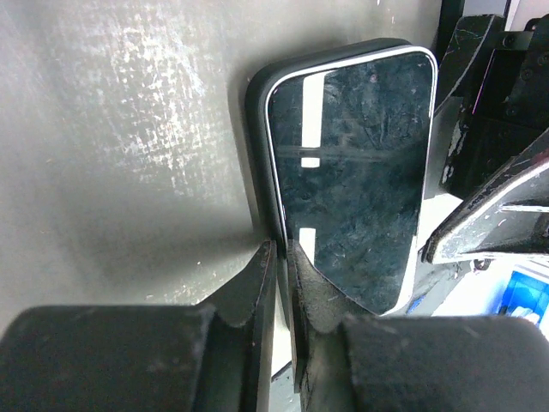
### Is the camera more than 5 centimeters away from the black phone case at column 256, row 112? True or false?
True

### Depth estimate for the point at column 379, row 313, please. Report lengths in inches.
1.3 inches

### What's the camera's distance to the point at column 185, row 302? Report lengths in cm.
13.3 centimeters

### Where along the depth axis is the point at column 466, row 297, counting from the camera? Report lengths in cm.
48.9 centimeters

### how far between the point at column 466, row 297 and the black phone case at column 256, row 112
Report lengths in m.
0.499 meters

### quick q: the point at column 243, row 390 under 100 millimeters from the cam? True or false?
True

